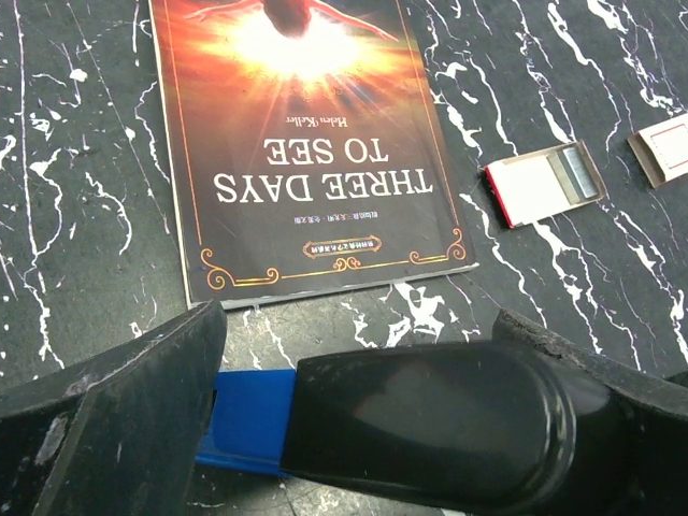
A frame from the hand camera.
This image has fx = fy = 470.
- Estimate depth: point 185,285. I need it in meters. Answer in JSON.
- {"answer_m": 0.201}
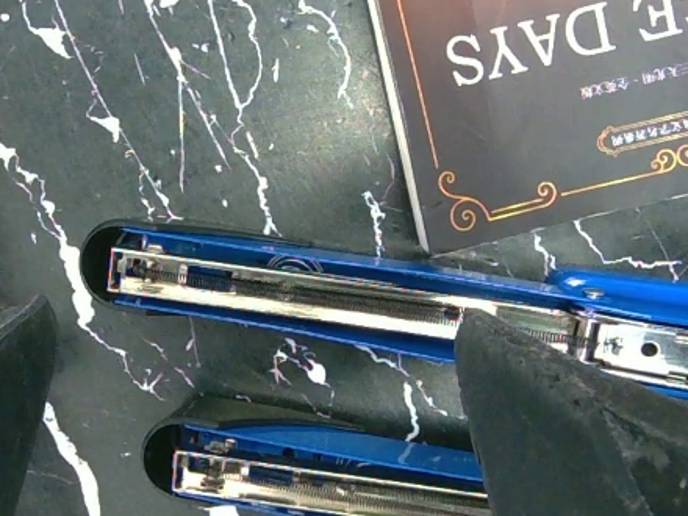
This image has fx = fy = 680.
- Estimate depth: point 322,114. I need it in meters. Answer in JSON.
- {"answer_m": 0.208}
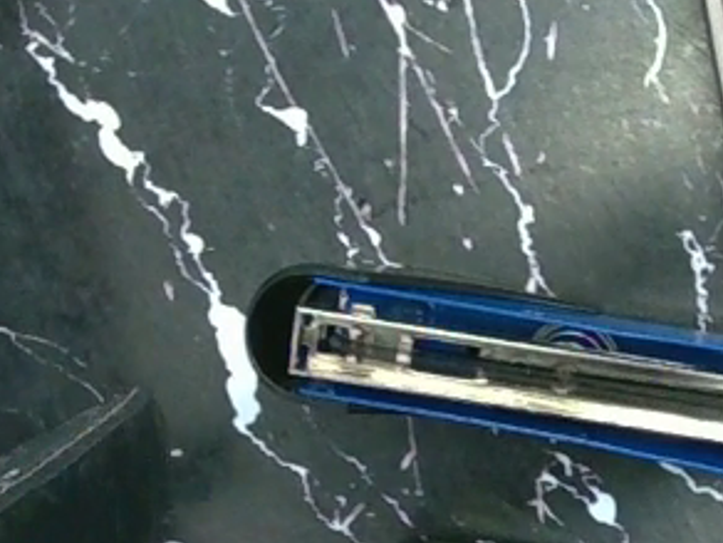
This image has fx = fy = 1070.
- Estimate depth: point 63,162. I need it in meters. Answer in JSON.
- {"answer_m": 0.248}
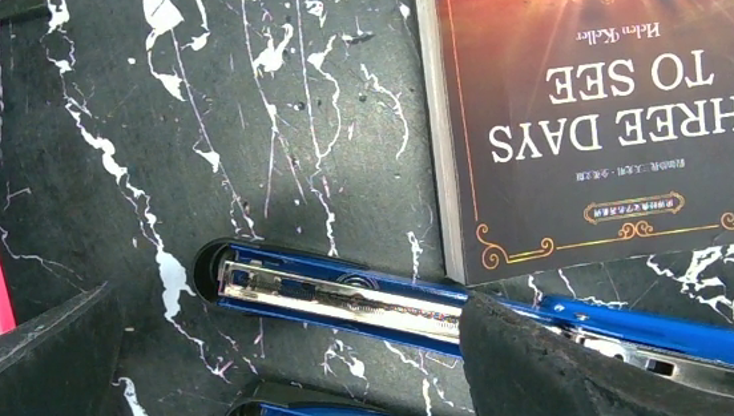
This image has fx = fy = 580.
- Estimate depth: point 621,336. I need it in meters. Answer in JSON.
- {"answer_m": 0.218}
